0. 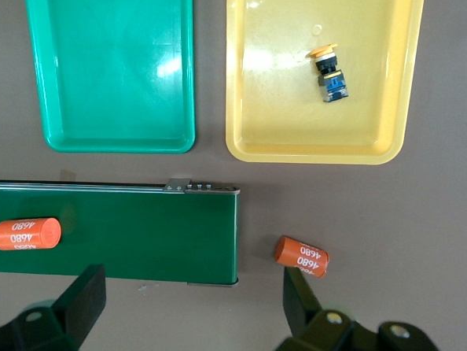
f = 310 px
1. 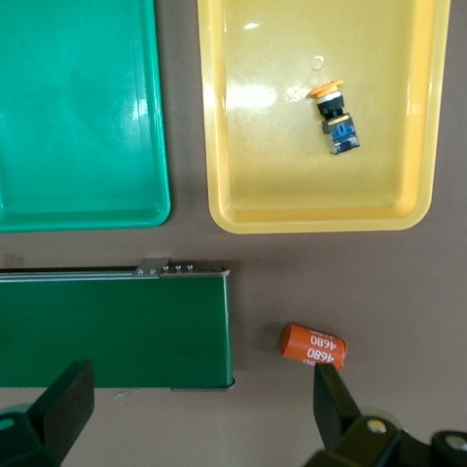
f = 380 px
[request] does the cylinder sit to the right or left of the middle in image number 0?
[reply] left
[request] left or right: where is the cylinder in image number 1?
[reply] right
